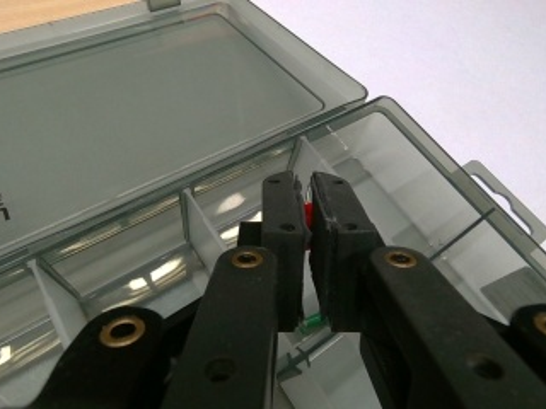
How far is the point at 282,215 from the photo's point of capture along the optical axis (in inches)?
3.50

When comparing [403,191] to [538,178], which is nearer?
[403,191]

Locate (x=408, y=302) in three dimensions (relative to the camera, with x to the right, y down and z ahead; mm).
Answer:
(23, 16, 62)

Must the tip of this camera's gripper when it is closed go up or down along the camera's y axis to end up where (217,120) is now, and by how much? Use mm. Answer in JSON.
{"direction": "up", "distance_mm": 43}

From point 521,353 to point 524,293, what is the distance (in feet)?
0.337

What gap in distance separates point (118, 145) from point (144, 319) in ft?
0.401

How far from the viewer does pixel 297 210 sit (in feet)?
0.300

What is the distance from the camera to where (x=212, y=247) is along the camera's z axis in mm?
125

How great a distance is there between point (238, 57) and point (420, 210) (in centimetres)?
12.8

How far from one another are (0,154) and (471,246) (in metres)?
0.202

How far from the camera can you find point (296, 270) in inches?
3.25

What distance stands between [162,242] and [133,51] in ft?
0.370

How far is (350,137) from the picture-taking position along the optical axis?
0.610 feet

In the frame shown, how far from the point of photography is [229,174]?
141 millimetres

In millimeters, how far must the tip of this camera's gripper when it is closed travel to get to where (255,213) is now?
62

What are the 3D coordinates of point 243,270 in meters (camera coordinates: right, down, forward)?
(-0.006, 0.013, 0.072)

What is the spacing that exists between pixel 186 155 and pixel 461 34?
0.231 meters

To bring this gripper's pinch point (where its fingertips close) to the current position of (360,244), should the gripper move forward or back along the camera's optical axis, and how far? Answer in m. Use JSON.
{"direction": "back", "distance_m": 0.030}

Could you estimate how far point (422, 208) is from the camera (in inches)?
6.77

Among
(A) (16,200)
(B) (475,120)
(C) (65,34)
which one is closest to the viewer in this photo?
(A) (16,200)

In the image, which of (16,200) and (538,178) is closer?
(16,200)

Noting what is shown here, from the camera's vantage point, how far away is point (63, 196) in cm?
14.7

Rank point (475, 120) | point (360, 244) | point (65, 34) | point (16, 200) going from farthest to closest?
point (475, 120)
point (65, 34)
point (16, 200)
point (360, 244)

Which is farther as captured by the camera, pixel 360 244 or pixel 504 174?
pixel 504 174

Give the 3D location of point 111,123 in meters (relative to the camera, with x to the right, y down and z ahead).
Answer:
(-0.075, -0.038, 0.174)

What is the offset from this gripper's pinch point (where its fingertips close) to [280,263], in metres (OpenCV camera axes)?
(-0.010, 0.011, -0.029)

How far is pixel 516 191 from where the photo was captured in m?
0.201
